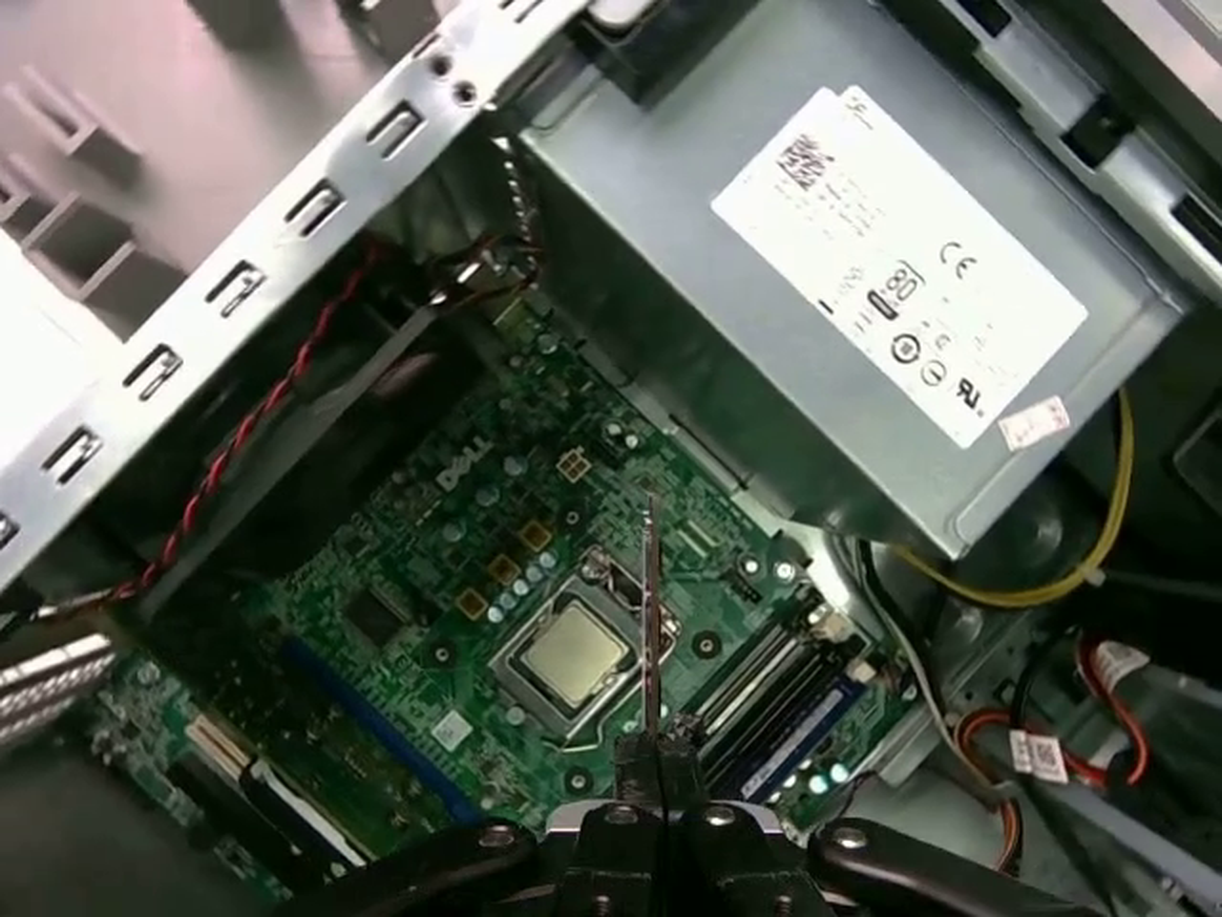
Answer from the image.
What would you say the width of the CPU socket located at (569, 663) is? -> 5.8 cm
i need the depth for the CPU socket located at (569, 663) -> 29.8 cm
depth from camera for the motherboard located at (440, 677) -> 30.2 cm
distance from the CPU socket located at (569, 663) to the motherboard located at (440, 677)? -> 5.3 cm
